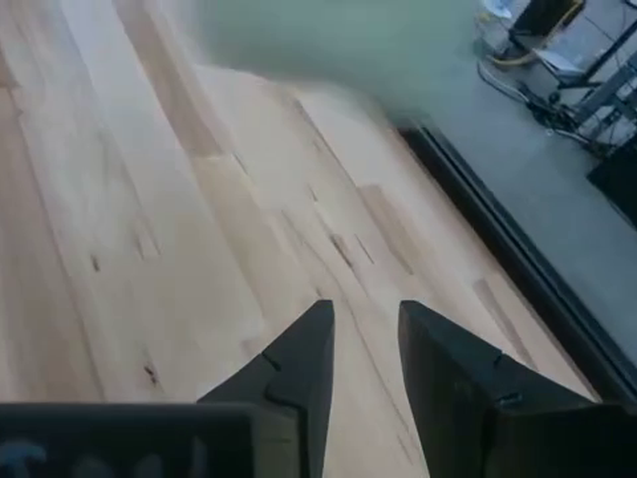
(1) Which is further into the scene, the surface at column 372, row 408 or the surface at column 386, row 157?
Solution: surface at column 386, row 157
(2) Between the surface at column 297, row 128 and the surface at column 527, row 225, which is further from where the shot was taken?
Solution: surface at column 527, row 225
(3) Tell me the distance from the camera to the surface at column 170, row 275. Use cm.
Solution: 26.6
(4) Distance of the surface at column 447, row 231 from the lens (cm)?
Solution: 38.3
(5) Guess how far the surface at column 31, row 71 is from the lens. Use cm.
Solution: 32.1
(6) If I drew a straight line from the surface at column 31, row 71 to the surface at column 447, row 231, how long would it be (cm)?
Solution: 35.5
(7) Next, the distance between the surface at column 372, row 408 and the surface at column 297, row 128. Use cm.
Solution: 24.8
